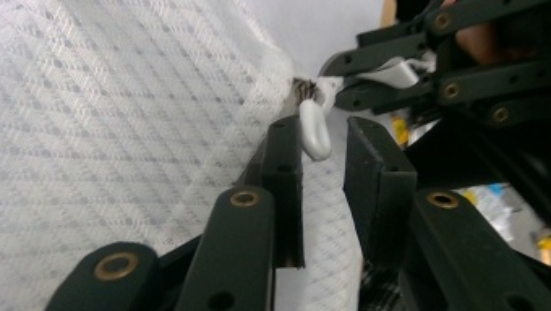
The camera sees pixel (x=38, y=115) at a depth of 0.105 m.
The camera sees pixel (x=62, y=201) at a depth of 0.109 m.
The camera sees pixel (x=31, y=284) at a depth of 0.100 m.
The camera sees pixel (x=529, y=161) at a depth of 0.256 m.
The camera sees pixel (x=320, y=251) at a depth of 0.143 m.
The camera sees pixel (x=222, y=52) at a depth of 0.118 m.
